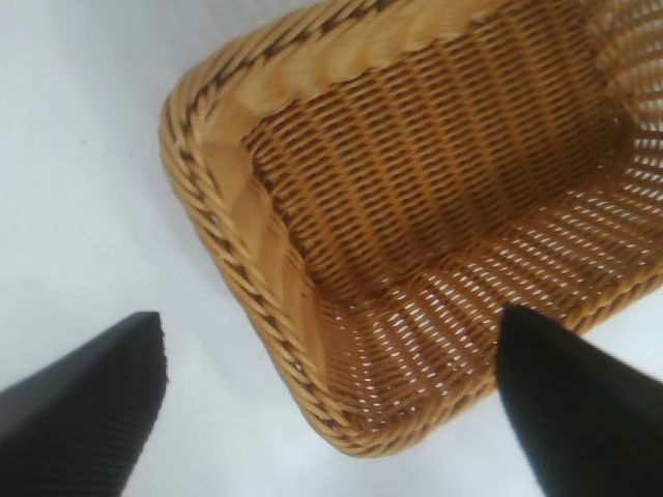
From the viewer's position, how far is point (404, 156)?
298 millimetres

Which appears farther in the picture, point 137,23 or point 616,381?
point 137,23

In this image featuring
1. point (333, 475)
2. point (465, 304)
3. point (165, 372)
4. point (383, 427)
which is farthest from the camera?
point (333, 475)

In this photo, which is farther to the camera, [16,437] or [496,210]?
[496,210]

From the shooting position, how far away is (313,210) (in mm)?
290

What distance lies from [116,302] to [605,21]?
309 mm

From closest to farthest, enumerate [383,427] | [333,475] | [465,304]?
[383,427], [465,304], [333,475]

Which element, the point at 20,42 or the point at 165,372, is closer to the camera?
the point at 165,372

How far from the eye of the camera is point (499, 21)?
0.969ft

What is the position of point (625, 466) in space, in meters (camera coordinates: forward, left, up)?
(0.076, -0.041, -0.033)

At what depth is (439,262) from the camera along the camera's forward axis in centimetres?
31.9

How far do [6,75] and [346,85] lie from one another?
0.161 metres

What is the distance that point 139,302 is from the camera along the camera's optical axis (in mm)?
286

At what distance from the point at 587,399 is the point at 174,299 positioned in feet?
0.799

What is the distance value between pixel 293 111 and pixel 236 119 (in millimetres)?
50

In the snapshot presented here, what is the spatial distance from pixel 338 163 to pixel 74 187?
13.3cm

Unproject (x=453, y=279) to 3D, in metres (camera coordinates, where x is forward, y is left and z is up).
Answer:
(0.308, -0.066, -0.026)

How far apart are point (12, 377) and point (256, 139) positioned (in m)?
0.173

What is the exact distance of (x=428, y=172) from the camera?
0.305 meters

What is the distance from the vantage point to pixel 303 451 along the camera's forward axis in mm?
351

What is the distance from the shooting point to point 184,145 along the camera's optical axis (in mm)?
186

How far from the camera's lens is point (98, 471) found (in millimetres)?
93

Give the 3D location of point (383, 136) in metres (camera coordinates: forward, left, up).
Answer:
(0.293, -0.025, 0.054)
